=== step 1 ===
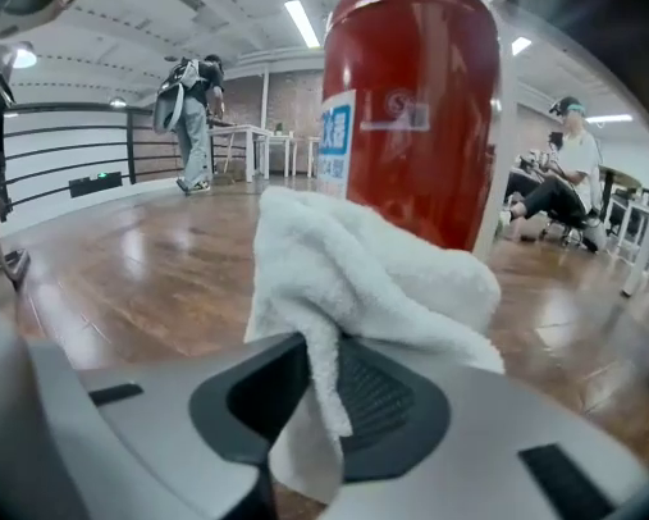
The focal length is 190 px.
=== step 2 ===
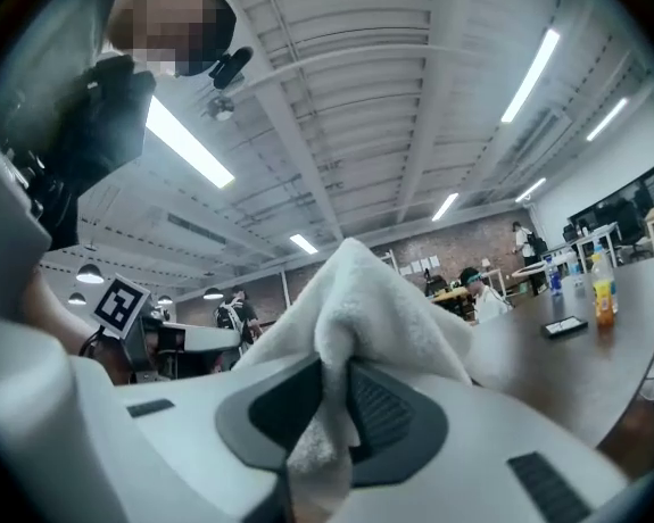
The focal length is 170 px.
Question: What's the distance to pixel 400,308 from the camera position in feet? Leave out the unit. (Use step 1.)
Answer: 0.3

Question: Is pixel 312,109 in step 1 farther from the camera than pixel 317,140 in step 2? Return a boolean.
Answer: True

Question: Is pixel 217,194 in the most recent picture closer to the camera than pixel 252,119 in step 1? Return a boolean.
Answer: True

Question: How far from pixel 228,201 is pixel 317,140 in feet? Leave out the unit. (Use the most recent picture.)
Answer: 5.7

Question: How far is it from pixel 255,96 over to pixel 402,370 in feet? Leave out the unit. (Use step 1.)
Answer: 17.0

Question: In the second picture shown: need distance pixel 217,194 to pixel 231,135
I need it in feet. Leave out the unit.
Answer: 3.6

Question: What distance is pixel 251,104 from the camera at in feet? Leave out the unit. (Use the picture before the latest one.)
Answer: 11.2

